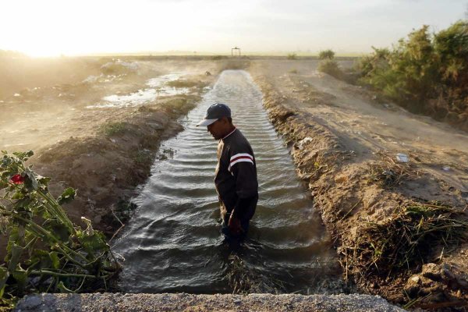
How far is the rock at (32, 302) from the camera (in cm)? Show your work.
Edges: (21, 301), (42, 301)
Actual size ≈ 19.6 cm
Size in the image = 42 − 21 = 21 px
Focal length ≈ 280 px
Distance from the camera = focal length × actual size / size in the image = 280 × 19.6 / 21 = 261.3 cm
